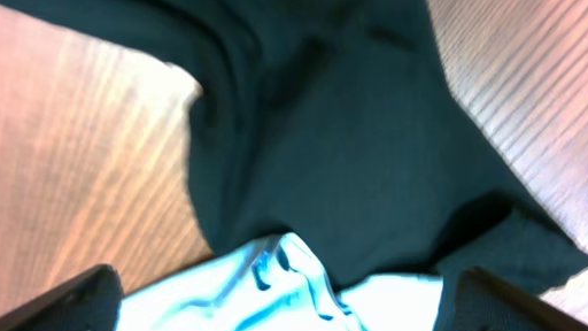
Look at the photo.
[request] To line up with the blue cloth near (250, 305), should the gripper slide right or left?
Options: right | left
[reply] left
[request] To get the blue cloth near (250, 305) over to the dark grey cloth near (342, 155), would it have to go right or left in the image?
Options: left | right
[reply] right
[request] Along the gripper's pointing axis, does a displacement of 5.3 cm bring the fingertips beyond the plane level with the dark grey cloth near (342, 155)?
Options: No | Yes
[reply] No
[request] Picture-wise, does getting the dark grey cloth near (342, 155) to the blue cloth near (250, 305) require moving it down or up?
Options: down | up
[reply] down
